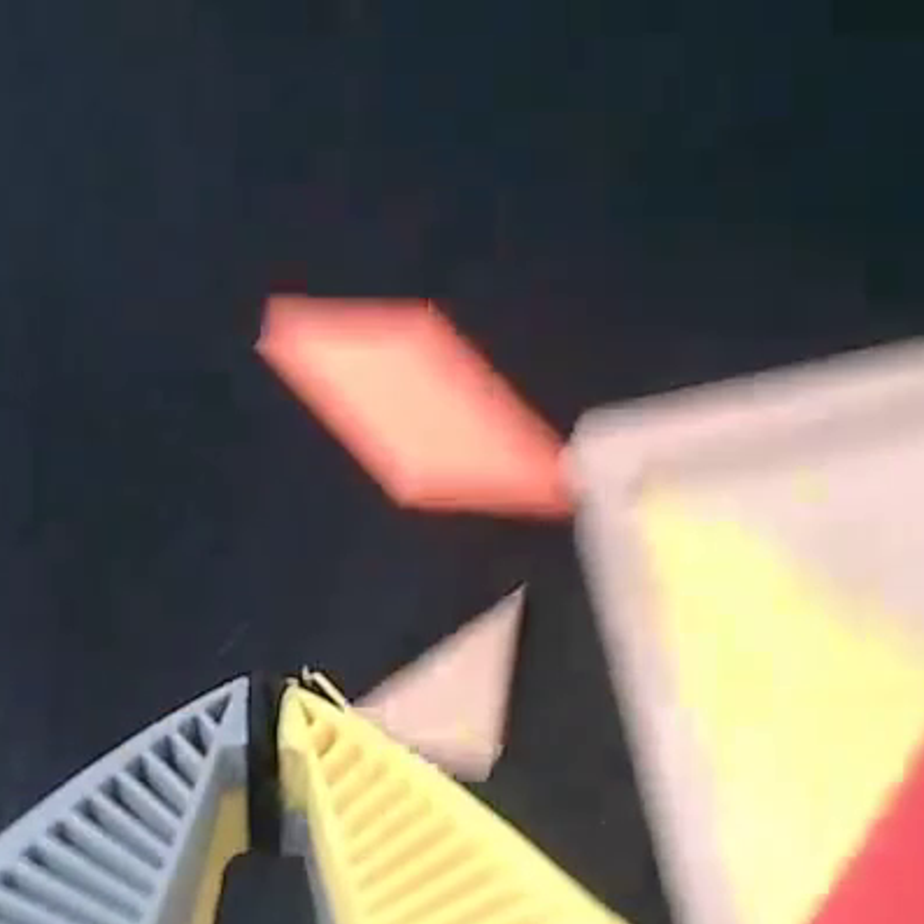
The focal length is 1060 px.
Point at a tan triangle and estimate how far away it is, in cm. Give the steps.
Pixel: (450, 687)
Edge pixels: (436, 644), (502, 740)
Size in pixels = √((502 − 436)² + (740 − 644)²) = 116 px
Physical size ≈ 2.2 cm
Depth = focal length × physical size / size in pixels = 1060 × 2.2 / 116 = 20.1 cm
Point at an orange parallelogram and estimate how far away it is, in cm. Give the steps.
Pixel: (410, 401)
Edge pixels: (312, 298), (525, 516)
Size in pixels = √((525 − 312)² + (516 − 298)²) = 305 px
Physical size ≈ 6.3 cm
Depth = focal length × physical size / size in pixels = 1060 × 6.3 / 305 = 21.9 cm
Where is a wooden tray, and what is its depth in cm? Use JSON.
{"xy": [606, 501], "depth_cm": 20.6}
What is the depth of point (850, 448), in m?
0.206
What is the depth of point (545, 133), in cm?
21.9
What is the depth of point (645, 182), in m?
0.216
